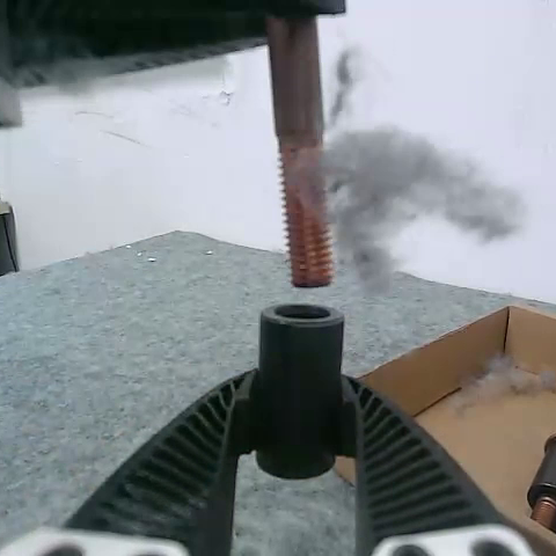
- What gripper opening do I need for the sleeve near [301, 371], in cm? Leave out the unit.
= 2.0
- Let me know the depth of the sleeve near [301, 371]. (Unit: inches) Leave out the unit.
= 4.4
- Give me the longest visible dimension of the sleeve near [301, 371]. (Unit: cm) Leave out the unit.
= 3.9
